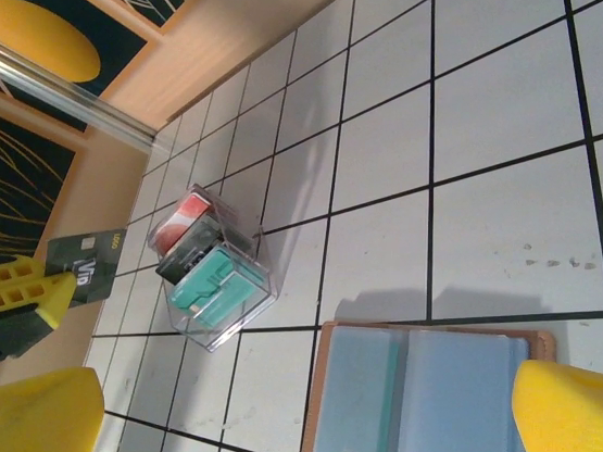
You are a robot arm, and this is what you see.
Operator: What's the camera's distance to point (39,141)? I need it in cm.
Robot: 77.3 cm
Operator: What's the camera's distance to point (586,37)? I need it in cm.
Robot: 27.0 cm
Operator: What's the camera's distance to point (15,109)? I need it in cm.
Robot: 75.5 cm
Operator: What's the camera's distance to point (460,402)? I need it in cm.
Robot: 23.3 cm
